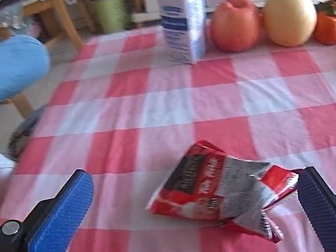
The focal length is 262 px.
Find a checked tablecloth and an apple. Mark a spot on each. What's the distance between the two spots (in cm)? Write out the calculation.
Checked tablecloth: pixel (280, 107), depth ~ 26.8 cm
Apple: pixel (234, 23), depth ~ 32.5 cm
Offset across the image ~ 11.5 cm
Depth offset = 32.5 - 26.8 = 5.7 cm
Distance = sqrt(offset across the image**2 + depth offset**2) = sqrt(11.5**2 + 5.7**2) = 12.8 cm
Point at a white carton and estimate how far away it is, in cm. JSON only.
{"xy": [181, 16], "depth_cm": 30.6}
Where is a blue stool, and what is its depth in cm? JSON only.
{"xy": [5, 74], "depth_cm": 50.6}
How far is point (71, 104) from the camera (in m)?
0.316
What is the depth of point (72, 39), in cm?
122.5
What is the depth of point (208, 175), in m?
0.192
